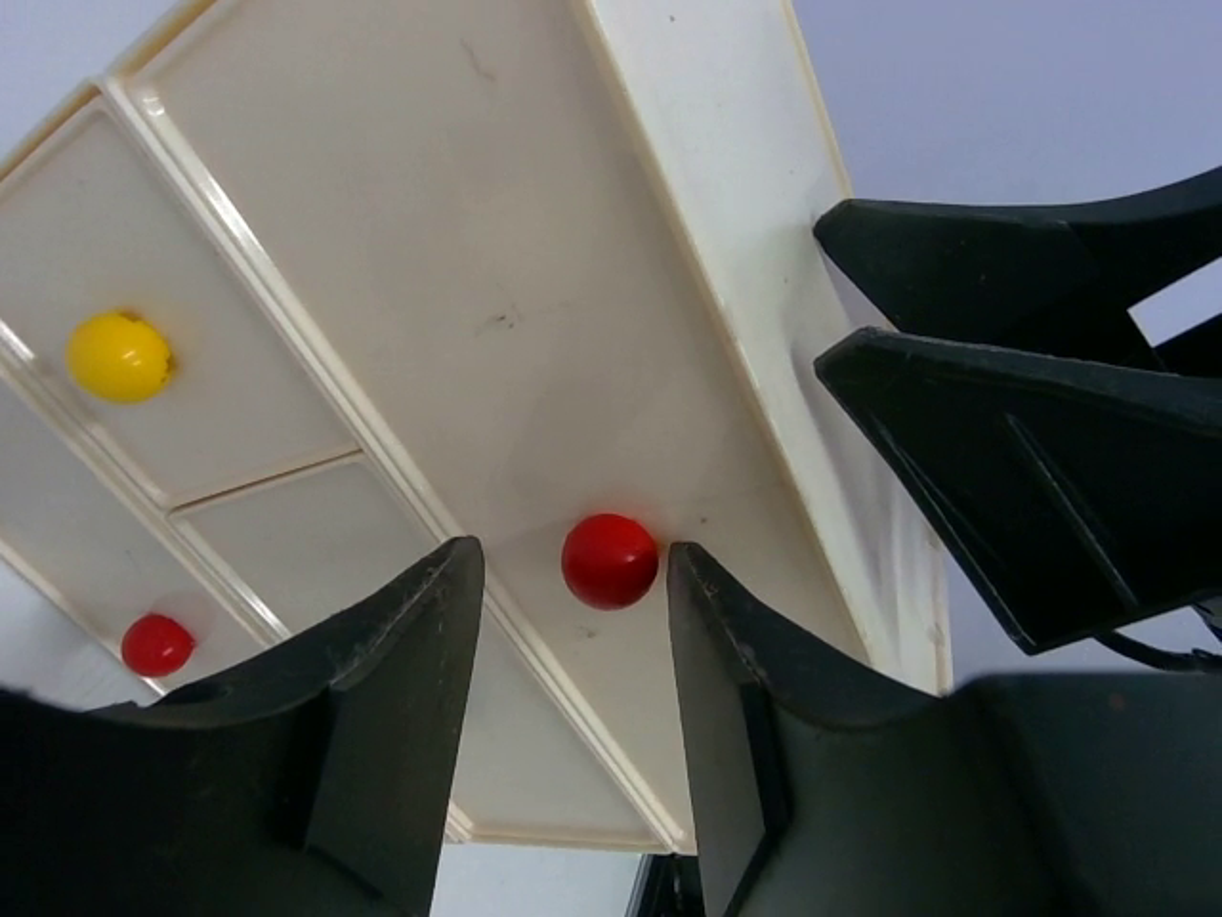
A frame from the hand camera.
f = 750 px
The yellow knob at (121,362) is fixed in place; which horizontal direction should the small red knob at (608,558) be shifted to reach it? left
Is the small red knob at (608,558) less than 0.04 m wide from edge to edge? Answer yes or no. Yes
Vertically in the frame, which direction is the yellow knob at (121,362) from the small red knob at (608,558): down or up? up
